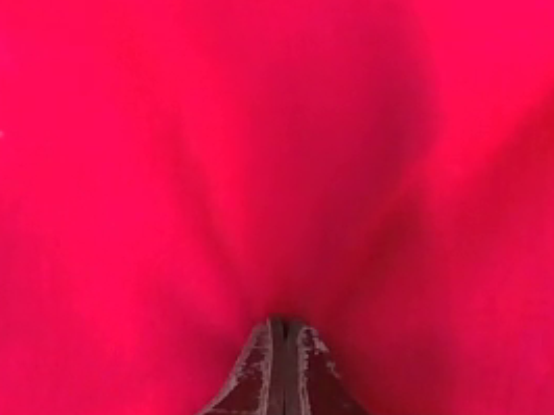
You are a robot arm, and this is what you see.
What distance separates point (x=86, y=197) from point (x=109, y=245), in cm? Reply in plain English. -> Measured in 3D, the distance from point (x=86, y=197) to point (x=109, y=245) is 0.9cm.
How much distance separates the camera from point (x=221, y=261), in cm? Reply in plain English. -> The camera sees point (x=221, y=261) at a depth of 14.1cm.
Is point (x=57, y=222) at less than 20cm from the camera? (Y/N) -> Y
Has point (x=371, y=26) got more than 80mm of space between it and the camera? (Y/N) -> Y
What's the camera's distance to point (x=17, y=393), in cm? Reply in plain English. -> Point (x=17, y=393) lies at roughly 14.7cm from the camera.
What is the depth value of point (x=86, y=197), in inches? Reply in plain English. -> In this image, the depth of point (x=86, y=197) is roughly 5.6in.
